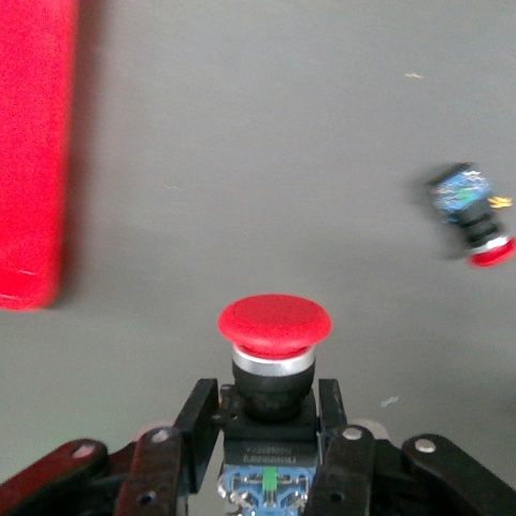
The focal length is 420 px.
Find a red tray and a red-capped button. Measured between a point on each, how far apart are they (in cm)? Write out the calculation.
Red tray: pixel (10, 47), depth ≈ 31.9 cm
Red-capped button: pixel (273, 327), depth ≈ 13.4 cm
Offset across the image ≈ 28.3 cm
Depth offset = 31.9 - 13.4 = 18.5 cm
Straight-line distance = √(offset across the image² + depth offset²) = √(28.3² + 18.5²) = 33.8 cm
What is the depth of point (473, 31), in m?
0.30
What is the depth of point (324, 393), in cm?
14.3
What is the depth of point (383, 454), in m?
0.12
